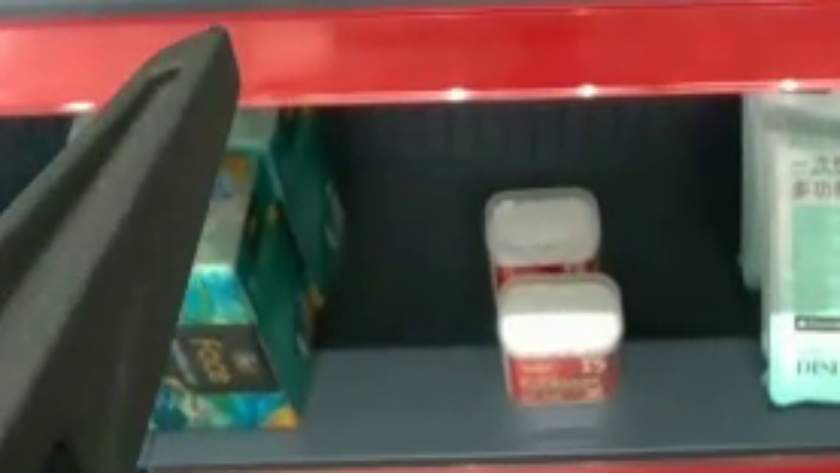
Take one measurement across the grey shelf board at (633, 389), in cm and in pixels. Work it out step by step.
Actual size: about 8.4 cm
Opposite edges: (632, 345), (635, 457)
Size in the image = sqrt((635 - 632)^2 + (457 - 345)^2) = 112 px
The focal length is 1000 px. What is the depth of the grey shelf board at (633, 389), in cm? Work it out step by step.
Depth = focal length * actual size / size in the image = 1000 * 8.4 / 112 = 75.0 cm
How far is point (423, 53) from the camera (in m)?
0.405
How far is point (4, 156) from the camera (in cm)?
81.7
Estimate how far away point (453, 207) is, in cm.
82.3
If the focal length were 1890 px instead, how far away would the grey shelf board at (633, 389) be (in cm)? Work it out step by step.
Depth = focal length * actual size / size in the image = 1890 * 8.4 / 112 = 141.8 cm
